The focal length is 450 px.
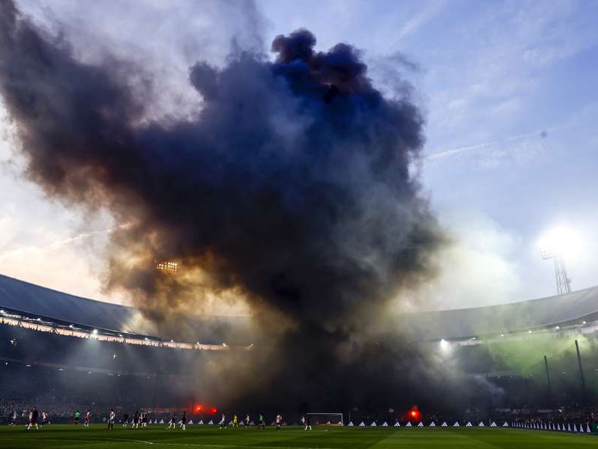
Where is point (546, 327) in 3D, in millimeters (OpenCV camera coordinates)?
(42157, 17522, 74522)

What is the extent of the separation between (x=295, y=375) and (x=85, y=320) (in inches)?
1507

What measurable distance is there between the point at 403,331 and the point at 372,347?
384 inches

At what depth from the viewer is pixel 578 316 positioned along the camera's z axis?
231ft

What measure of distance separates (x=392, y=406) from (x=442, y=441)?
4457cm

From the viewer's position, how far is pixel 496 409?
7733 cm

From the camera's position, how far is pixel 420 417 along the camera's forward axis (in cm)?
7029

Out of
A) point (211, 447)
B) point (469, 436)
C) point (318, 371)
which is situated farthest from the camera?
point (318, 371)

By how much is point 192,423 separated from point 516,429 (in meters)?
48.7

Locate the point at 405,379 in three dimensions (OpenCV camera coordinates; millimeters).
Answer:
(17726, 25660, 73542)

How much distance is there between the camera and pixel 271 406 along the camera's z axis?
69.9m

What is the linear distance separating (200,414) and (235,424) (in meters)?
24.8

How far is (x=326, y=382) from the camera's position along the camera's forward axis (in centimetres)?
6919

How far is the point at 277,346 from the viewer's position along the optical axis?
223ft

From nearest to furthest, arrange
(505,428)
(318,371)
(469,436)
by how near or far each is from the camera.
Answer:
1. (469,436)
2. (505,428)
3. (318,371)

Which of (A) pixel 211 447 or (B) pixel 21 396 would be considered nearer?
(A) pixel 211 447

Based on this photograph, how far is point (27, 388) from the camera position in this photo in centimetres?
7691

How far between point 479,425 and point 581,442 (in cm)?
4185

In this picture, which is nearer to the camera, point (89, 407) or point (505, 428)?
point (505, 428)

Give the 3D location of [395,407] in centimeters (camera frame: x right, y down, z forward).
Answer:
(1556, 2955, 7161)

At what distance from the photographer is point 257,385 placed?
70.3m

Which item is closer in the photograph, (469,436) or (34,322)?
(469,436)

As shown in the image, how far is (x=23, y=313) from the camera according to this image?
65445 mm
